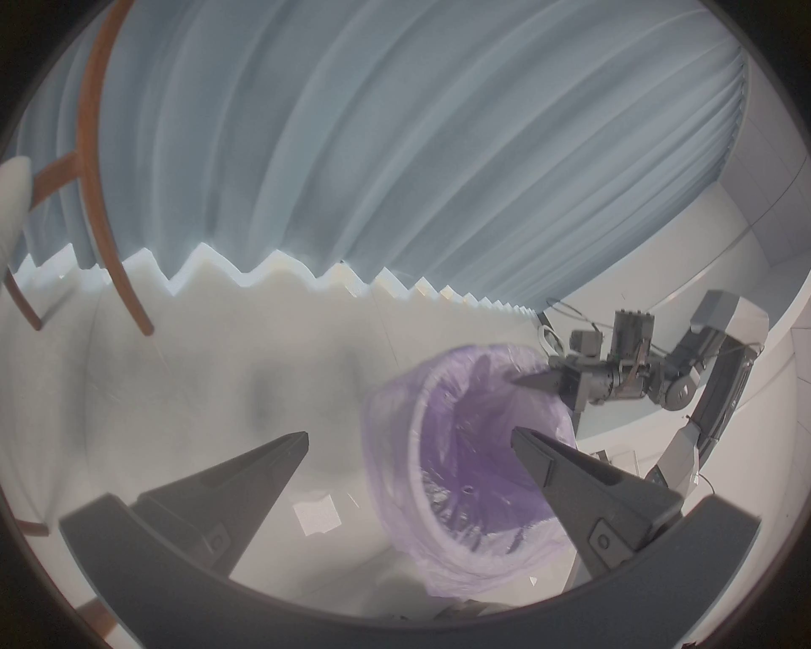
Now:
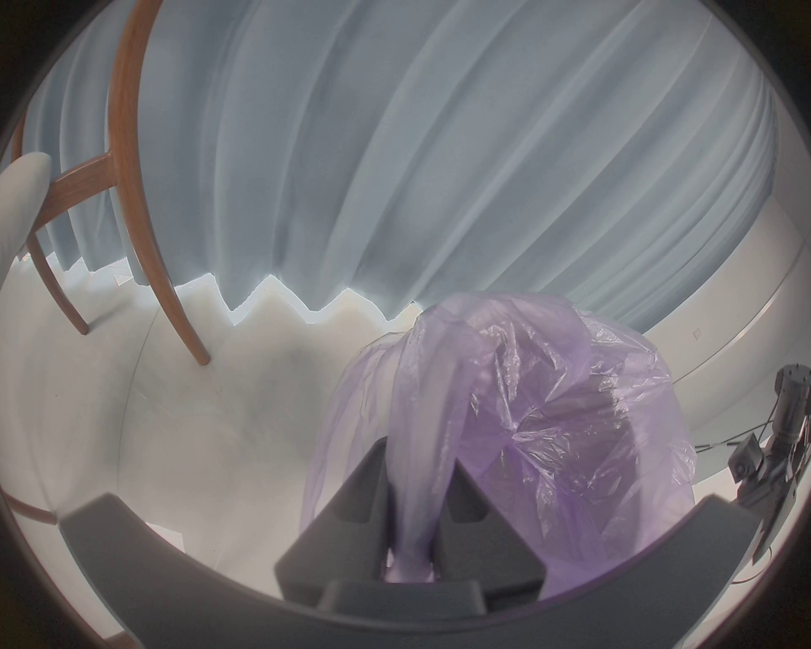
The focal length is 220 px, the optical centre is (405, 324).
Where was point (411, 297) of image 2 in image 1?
[338, 256]
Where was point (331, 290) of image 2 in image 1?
[260, 252]
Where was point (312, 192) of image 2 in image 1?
[239, 162]
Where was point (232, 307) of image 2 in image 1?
[169, 277]
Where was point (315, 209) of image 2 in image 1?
[242, 177]
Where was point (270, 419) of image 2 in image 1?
[214, 377]
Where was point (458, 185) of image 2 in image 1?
[372, 151]
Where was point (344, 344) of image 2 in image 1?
[277, 303]
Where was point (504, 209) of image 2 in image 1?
[420, 172]
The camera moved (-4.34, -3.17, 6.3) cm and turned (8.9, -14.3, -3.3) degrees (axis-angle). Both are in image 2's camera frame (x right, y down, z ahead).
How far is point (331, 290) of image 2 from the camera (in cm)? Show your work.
In image 1: (260, 252)
Lens distortion: too large to triangulate
Estimated depth ≈ 49.3 cm
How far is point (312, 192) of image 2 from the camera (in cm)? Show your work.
In image 1: (239, 162)
Lens distortion: too large to triangulate
Estimated depth ≈ 31.7 cm
